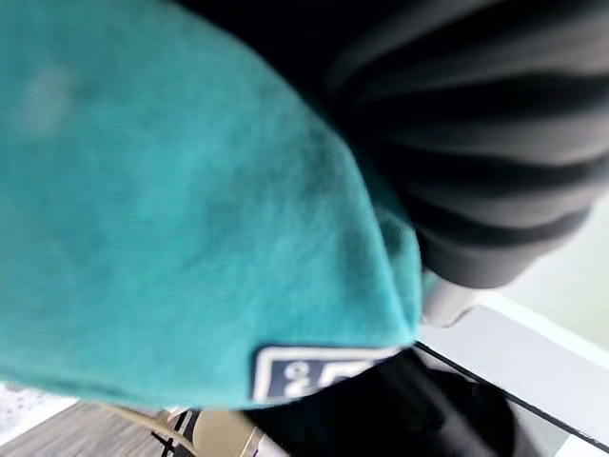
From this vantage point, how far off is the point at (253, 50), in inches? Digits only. 2.1
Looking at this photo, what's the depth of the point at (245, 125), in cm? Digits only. 5.1
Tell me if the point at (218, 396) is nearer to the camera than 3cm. no
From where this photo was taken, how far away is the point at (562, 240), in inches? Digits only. 2.7
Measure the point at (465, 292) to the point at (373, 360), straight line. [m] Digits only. 0.038
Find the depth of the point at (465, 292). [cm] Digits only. 8.7
